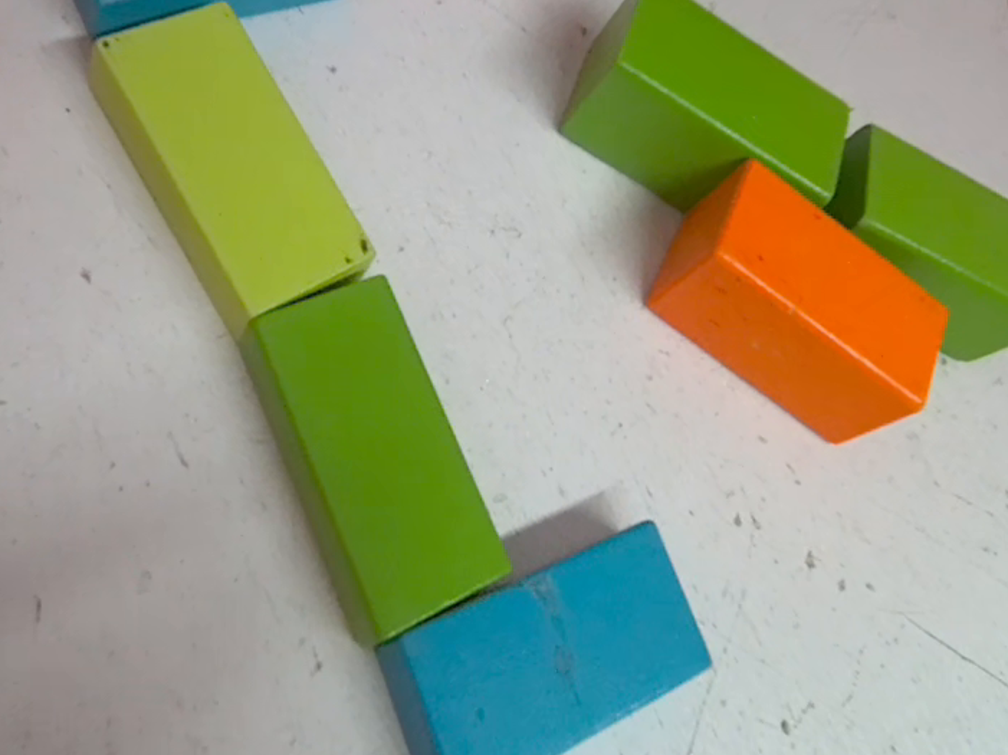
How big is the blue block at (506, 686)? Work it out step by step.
Actual span ≈ 6.1 cm
Edge pixels: (405, 733), (688, 603)
Apparent span = √((688 − 405)² + (733 − 603)²) = 311 px
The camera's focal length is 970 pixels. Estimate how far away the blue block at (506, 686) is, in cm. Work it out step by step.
Distance from the camera = focal length × actual span / apparent span = 970 × 6.1 / 311 = 19.0 cm
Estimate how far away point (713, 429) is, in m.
0.227
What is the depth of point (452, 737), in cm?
16.7
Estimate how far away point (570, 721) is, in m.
0.175
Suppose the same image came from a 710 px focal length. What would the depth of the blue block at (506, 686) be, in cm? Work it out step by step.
Distance from the camera = focal length × actual span / apparent span = 710 × 6.1 / 311 = 13.9 cm
